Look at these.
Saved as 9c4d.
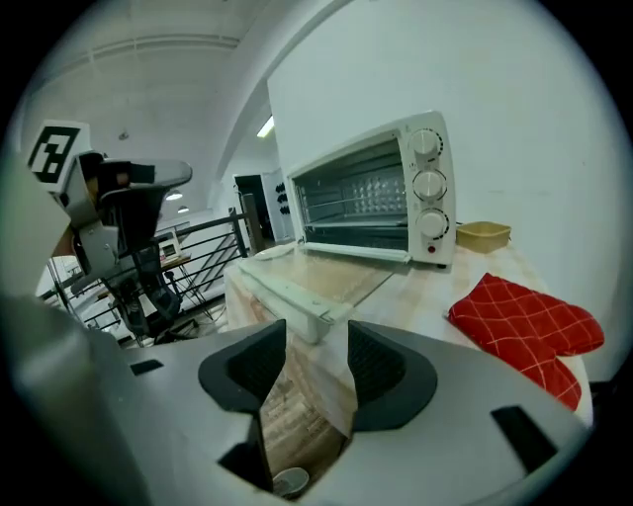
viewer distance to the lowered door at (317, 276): 0.32 meters
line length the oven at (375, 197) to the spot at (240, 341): 0.56 meters
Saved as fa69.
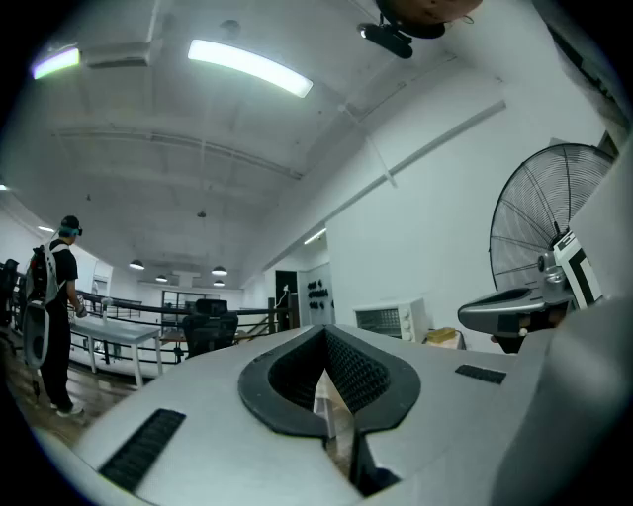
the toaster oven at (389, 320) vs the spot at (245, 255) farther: the spot at (245, 255)
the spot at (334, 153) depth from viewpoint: 1.96 meters
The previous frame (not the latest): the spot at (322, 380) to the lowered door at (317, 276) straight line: 0.21 meters
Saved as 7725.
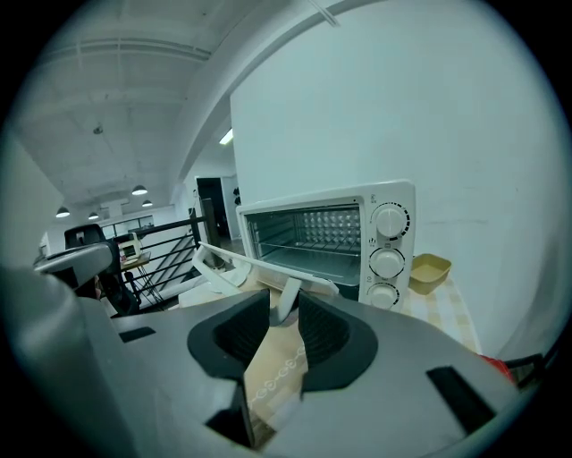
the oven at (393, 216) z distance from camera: 0.15 meters
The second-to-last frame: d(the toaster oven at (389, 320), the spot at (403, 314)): 0.36 meters
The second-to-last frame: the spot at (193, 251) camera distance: 4.66 meters
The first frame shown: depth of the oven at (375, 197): 0.51 meters
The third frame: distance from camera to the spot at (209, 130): 1.44 meters
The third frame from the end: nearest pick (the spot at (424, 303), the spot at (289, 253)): the spot at (424, 303)
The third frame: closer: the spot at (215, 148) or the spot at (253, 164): the spot at (253, 164)
